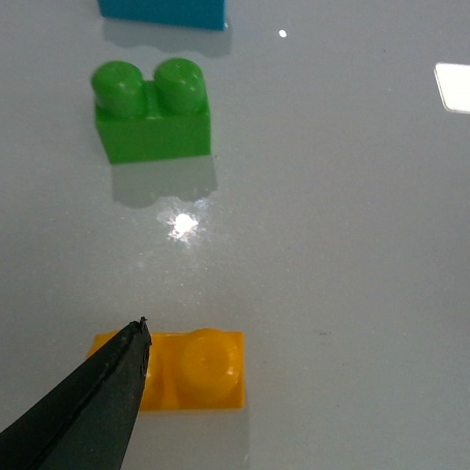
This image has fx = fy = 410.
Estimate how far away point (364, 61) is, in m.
0.346
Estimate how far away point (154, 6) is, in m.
0.315
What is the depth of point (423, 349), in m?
0.237
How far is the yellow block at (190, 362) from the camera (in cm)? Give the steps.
Real size ≈ 3.0 cm
Edge pixels: (190, 333), (192, 408)
Size in pixels = √((192 − 190)² + (408 − 333)²) = 75 px
Depth = focal length × real size ÷ size in pixels = 410 × 3.0 ÷ 75 = 16.4 cm
